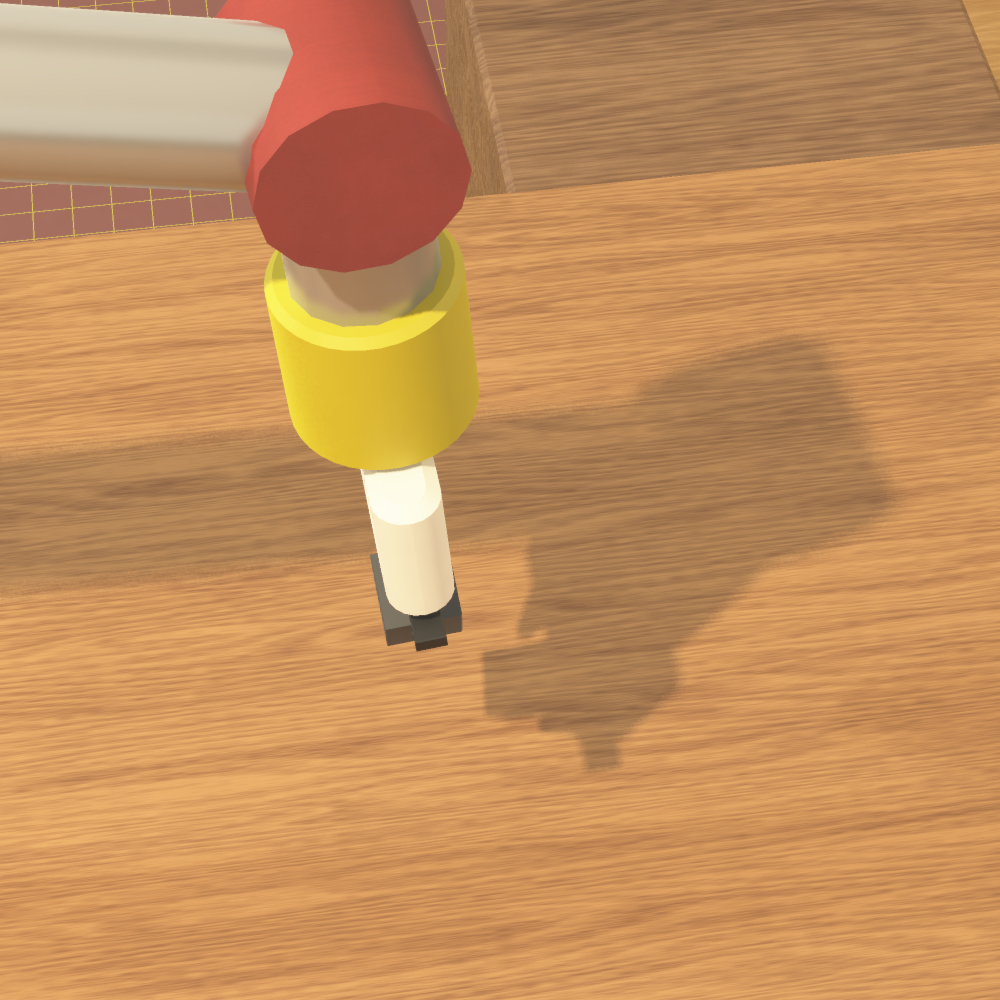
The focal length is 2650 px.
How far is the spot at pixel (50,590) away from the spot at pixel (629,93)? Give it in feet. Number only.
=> 1.6
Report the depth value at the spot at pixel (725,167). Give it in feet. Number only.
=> 4.7
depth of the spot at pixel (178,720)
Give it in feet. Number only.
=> 3.7
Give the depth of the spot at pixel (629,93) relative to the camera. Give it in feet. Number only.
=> 4.8
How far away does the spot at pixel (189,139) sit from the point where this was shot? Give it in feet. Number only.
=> 2.5
